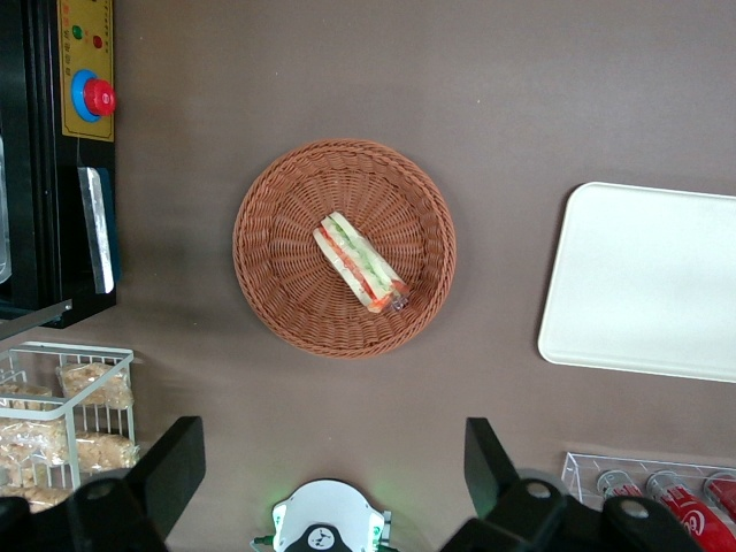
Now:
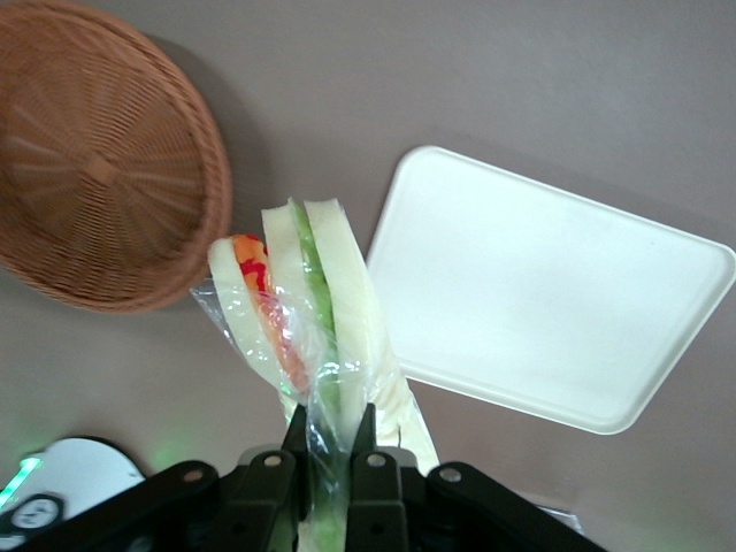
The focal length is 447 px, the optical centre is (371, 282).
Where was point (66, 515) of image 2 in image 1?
[341, 538]
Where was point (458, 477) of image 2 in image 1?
on the gripper
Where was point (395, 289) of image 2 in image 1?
[573, 296]
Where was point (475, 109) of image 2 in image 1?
[616, 150]
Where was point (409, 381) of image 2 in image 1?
[594, 371]
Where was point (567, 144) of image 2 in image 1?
[690, 159]
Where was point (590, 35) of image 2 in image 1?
[692, 82]
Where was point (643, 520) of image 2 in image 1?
out of view
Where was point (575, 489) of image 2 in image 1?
out of view
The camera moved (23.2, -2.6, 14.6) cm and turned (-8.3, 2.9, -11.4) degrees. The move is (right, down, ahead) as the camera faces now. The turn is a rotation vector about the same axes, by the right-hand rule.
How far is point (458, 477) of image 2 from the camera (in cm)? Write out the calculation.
Match in image 1: it moves with the camera, so can't triangulate
Depth: about 10.6 cm
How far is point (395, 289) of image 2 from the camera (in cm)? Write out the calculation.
Match in image 1: (573, 296)
Lens distortion: small
With the camera's turn undone = (573, 296) rotated by (8.3, -2.9, 11.4) degrees = (546, 269)
Parallax in x = 546 - 395 = 151 px
Pixels from centre = 546 - 371 = 175 px
Depth = (focal length * move right - pixels from centre * move ahead) / parallax = (447 * 23.2 - 175 * 14.6) / 151 = (10370.4 - 2555) / 151 = 7815.4 / 151 = 51.8 cm
